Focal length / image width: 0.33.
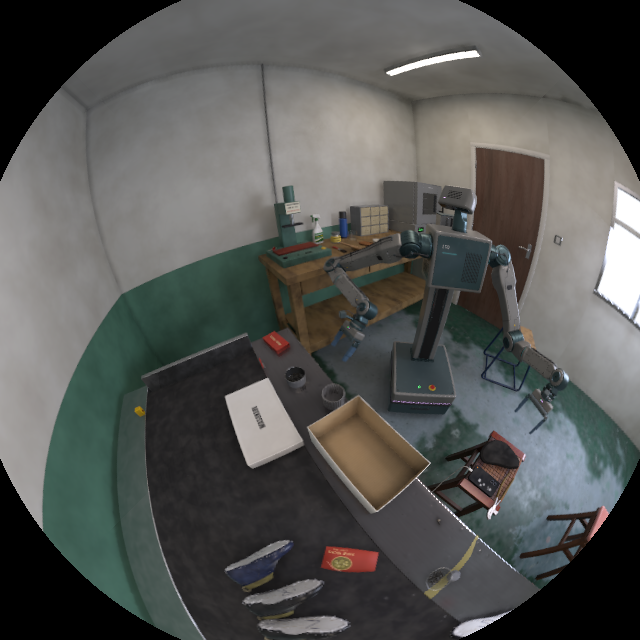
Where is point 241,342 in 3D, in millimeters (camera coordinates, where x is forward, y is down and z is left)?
(1008, 114, 397)

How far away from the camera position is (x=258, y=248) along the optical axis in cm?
166.0

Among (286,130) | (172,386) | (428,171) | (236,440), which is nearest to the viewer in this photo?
(236,440)

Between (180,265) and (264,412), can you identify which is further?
(180,265)

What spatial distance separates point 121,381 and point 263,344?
1006mm

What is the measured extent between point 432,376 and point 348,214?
1669 millimetres

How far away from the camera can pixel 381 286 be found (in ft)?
7.824

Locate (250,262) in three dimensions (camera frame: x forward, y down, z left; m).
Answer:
(1.683, -0.491, 0.594)

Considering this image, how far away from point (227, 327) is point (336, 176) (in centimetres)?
176.4

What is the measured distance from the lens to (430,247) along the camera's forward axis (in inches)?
30.73

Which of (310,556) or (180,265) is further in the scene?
(180,265)

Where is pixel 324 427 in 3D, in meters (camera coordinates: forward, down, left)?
(0.607, 0.341, -0.014)

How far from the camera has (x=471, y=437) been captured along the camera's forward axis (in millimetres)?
1040

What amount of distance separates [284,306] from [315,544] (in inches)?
75.72

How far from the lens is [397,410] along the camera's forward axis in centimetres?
129.2

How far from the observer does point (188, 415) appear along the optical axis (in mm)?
700

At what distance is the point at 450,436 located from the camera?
1.096 m

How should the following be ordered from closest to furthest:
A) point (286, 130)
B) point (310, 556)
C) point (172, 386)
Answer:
point (310, 556) < point (172, 386) < point (286, 130)

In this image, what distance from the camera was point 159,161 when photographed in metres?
0.884

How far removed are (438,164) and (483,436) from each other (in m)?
2.792

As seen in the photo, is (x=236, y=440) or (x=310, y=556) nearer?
(x=310, y=556)

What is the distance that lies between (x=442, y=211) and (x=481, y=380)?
5.867 feet

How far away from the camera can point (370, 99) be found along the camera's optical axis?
1.291m
